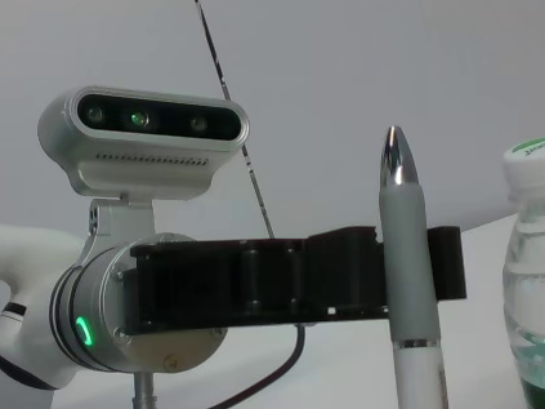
Operator: Distance of the surface at x=307, y=183 relative to the surface at x=43, y=190? I need it in millimetres. No need to be exact. Just the number.
Robot: 267
Operator: Distance of the surface at x=494, y=288 relative to the surface at x=429, y=105? I need it in millimetres. No need to be exact. Just the number.
Robot: 228
Operator: Distance of the surface at x=229, y=378 relative to the surface at x=374, y=35? I need it in millimetres. No need to be exact. Just the number.
Robot: 368
Operator: Guess how far the surface at x=494, y=288 is from the lens. I need it in millimetres. No need to be exact. Just the number.
Robot: 638
